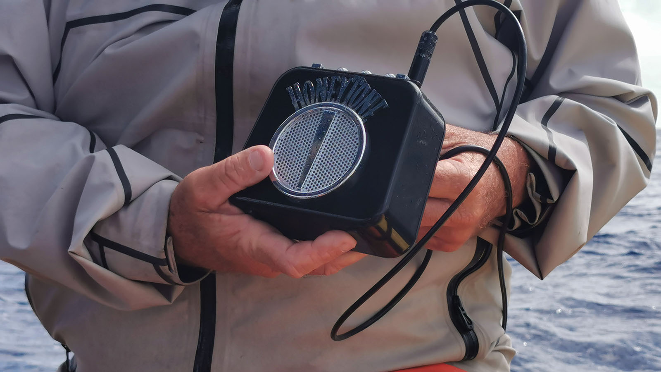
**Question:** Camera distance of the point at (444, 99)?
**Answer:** 73.8 centimeters

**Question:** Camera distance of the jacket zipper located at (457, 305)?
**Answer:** 72.9 centimeters

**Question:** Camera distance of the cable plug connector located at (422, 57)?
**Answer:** 62.2 centimeters

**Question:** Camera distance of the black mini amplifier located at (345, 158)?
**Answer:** 56.2 centimeters

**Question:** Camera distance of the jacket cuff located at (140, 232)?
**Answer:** 64.6 centimeters

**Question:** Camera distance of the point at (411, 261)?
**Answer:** 71.1 centimeters

